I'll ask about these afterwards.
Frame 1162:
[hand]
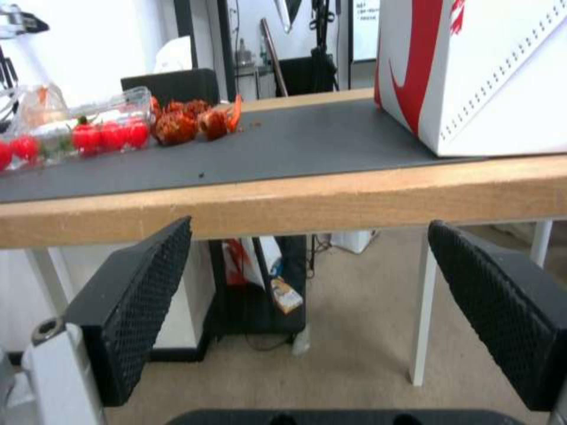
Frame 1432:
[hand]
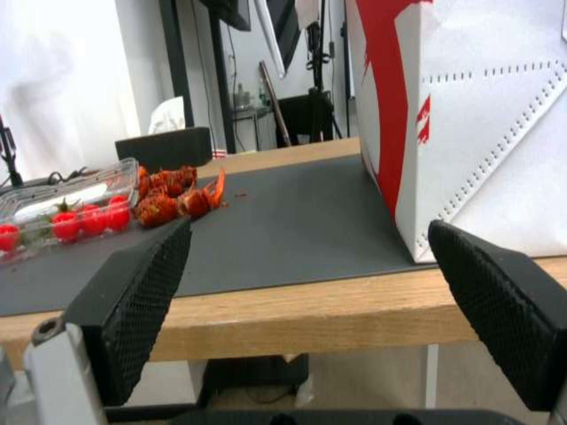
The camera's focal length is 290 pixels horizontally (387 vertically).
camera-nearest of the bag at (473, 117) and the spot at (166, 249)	the spot at (166, 249)
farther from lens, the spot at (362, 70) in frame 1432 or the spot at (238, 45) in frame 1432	the spot at (238, 45) in frame 1432
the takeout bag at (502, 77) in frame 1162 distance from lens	18.7 centimeters
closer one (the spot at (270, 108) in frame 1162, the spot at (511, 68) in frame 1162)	the spot at (511, 68) in frame 1162
